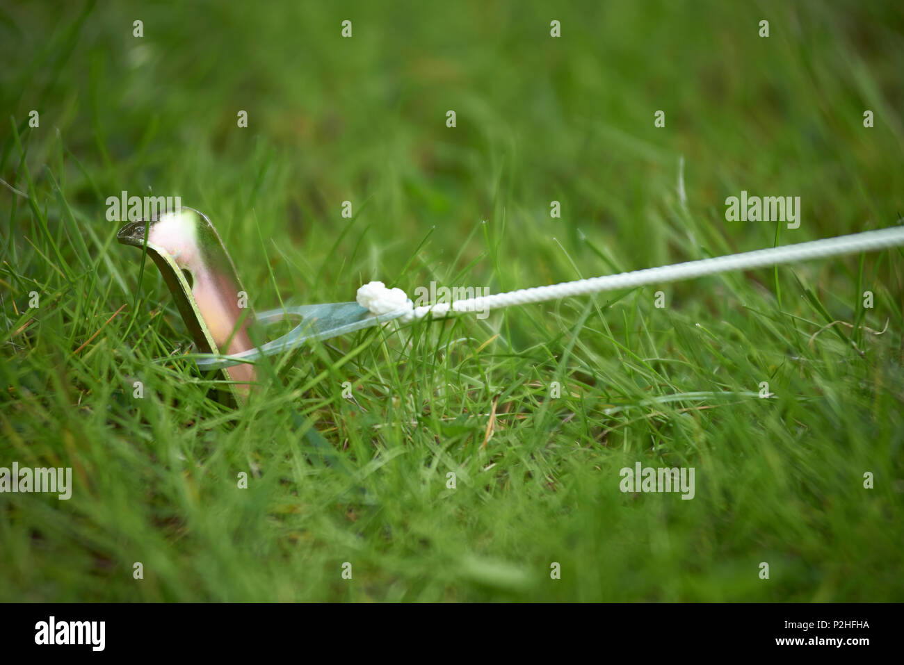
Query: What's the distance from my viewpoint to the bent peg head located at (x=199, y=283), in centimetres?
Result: About 22.6 cm.
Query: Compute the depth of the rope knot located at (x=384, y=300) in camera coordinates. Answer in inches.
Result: About 8.9 in.
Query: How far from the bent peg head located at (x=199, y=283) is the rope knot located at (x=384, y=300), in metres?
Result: About 0.044 m.
